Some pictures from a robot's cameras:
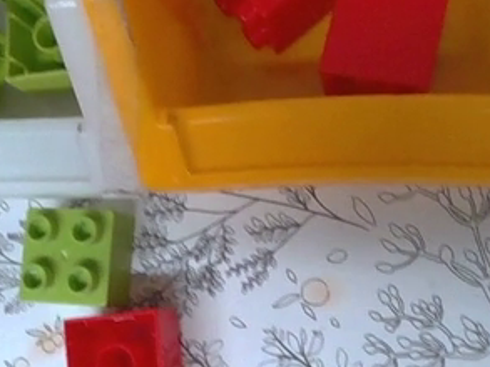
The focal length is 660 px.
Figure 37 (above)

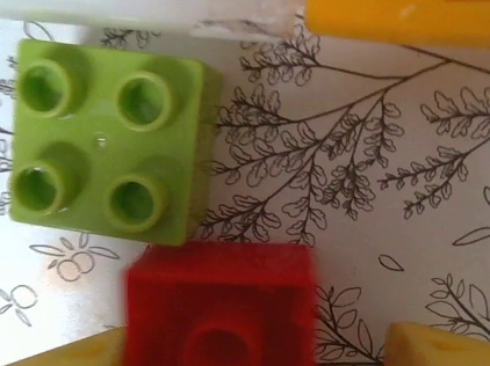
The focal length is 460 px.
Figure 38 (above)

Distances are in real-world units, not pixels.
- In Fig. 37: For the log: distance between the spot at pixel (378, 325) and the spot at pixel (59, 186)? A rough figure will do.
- About 0.11 metres apart.
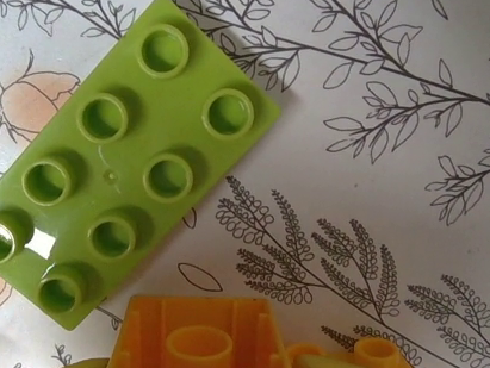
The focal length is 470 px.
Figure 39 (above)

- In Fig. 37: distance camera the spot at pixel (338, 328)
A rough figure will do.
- Close to 0.21 metres.
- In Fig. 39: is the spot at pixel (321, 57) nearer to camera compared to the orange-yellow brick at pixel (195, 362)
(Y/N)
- N
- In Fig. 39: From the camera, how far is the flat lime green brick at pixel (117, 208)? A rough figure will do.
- It's roughly 0.09 metres from the lens.
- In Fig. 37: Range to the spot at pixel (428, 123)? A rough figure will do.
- That's 0.18 metres.
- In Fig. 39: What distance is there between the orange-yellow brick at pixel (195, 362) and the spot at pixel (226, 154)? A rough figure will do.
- Approximately 0.04 metres.
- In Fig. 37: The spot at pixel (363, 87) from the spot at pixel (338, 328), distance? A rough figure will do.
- roughly 0.08 metres
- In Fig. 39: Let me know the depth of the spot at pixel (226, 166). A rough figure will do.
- Its depth is about 0.09 metres.
